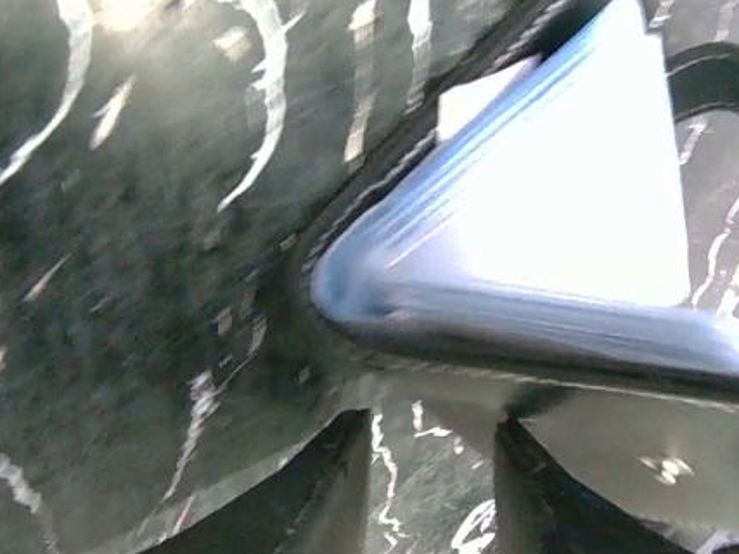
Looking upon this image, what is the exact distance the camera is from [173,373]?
116mm

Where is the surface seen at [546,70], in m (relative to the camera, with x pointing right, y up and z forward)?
(0.030, 0.034, 0.125)

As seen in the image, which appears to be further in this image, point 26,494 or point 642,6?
point 642,6

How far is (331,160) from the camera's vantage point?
0.112m

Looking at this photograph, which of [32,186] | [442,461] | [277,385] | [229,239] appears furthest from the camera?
[442,461]

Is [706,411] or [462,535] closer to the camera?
[706,411]

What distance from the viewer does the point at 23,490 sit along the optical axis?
0.110m

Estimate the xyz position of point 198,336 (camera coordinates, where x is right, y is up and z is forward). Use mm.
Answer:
(-25, -9, 115)

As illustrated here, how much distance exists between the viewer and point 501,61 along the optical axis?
0.401 ft

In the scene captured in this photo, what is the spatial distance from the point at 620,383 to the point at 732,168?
14.0 centimetres

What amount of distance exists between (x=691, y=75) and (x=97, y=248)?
0.405 feet

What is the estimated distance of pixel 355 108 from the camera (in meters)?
0.110

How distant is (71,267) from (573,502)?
70mm

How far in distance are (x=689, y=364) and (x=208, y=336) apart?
7.1cm

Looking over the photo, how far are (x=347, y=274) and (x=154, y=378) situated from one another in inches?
1.30

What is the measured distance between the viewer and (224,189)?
10.3 centimetres

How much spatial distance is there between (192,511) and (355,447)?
33mm

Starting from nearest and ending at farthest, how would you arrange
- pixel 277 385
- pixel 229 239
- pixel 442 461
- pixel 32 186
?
pixel 32 186 → pixel 229 239 → pixel 277 385 → pixel 442 461

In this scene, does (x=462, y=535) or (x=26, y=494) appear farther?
(x=462, y=535)

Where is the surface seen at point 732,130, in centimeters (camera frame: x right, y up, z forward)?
(9.8, 3.9, 19.6)

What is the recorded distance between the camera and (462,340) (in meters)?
0.111

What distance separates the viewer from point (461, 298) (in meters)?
0.115

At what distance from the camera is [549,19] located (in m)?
0.124
